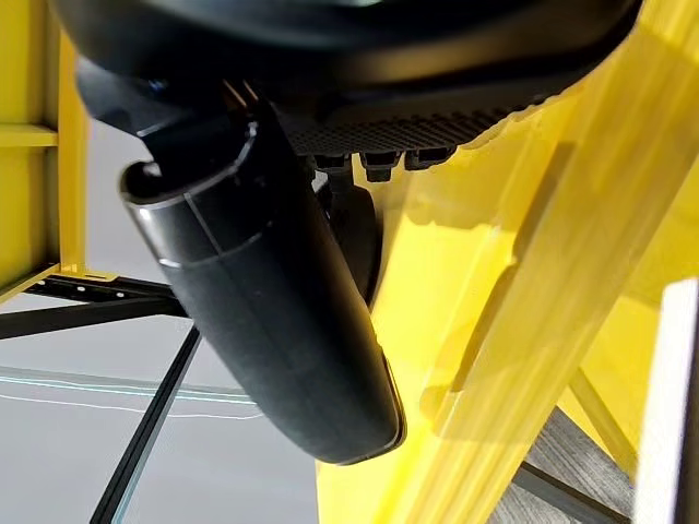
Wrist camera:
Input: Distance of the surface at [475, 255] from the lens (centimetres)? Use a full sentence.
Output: The surface at [475, 255] has a depth from the camera of 11.2 cm.
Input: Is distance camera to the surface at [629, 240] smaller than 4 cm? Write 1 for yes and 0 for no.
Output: 0
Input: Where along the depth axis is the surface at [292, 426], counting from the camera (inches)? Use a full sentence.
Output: The surface at [292, 426] lies at roughly 2.8 in from the camera.
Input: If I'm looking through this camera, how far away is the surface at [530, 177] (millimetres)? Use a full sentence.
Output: Looking through the camera, the surface at [530, 177] is about 96 mm away.
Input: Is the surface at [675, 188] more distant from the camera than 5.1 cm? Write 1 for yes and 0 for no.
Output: 1
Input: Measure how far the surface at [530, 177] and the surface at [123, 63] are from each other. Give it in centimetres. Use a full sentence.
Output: A string stretched from the surface at [530, 177] to the surface at [123, 63] would measure 9.7 cm.
